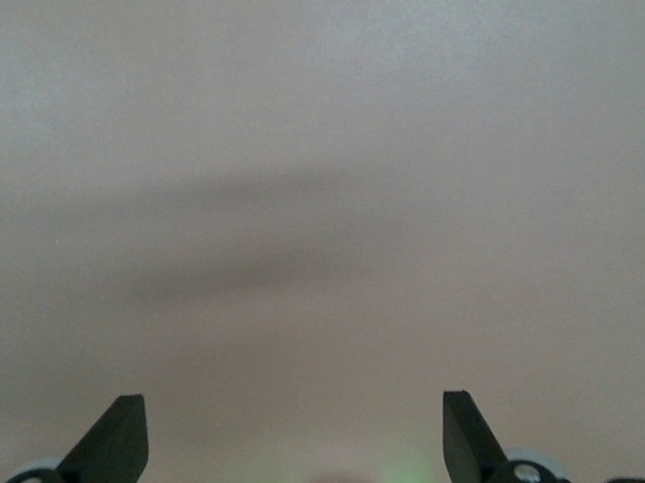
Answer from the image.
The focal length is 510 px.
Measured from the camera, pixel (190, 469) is 28.6 inches away.
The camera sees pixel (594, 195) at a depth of 22.8 inches.
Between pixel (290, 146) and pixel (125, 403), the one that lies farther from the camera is pixel (290, 146).
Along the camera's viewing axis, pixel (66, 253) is 25.1 inches out.
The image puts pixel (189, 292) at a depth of 25.3 inches.
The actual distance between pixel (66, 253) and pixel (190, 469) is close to 13.7 inches.
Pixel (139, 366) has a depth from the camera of 26.7 inches.
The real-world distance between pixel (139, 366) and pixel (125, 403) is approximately 22.7 inches.
